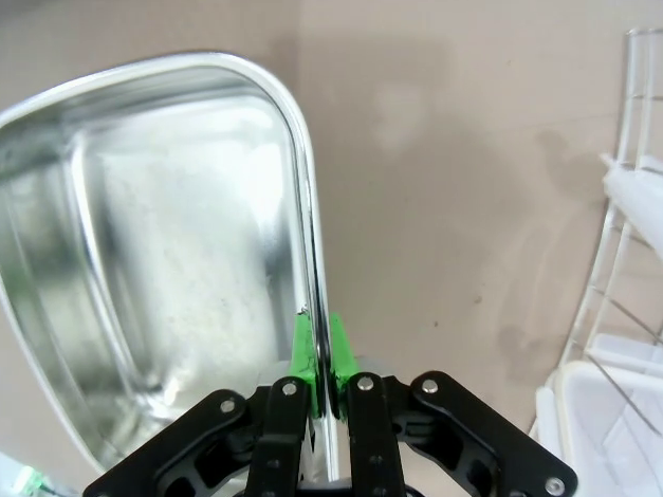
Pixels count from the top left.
(1) What is the true 3D distance from point (94, 261) to point (88, 276)?
Solution: 0.4 in
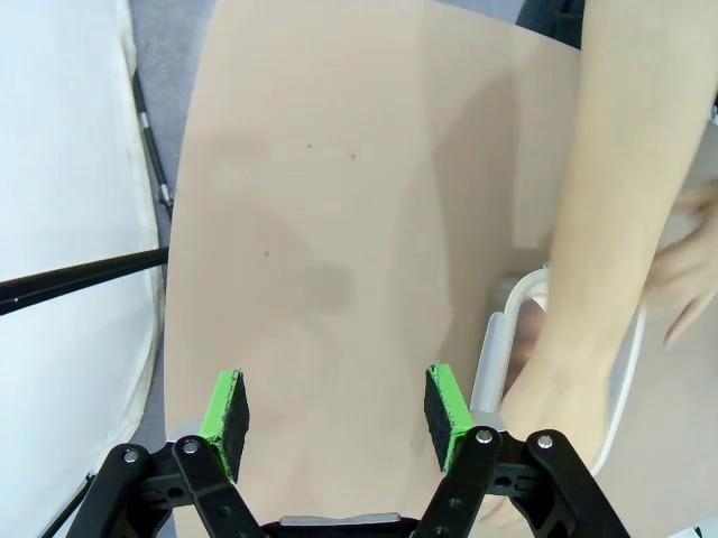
(2) What is the true 3D distance from point (26, 212) to point (333, 213)?
Solution: 32.1 in
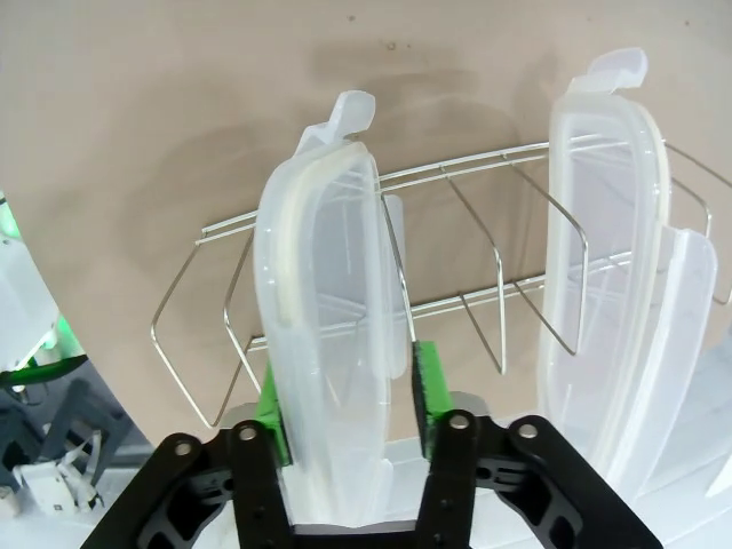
(3) What is the true 3D distance from point (292, 426) to point (702, 455)?
Solution: 65.9 in
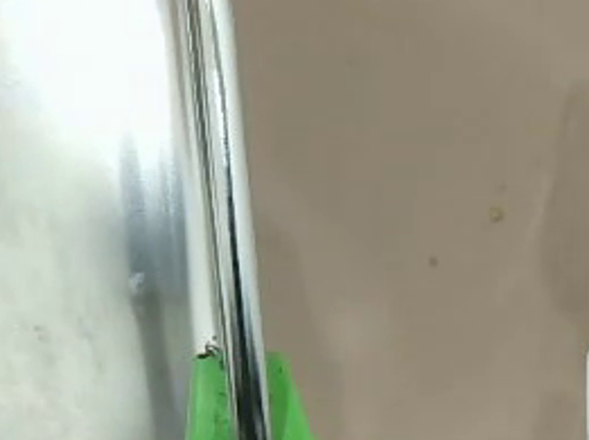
(4) What is the true 3D distance from point (375, 247) to point (350, 339)?
Solution: 1.4 in
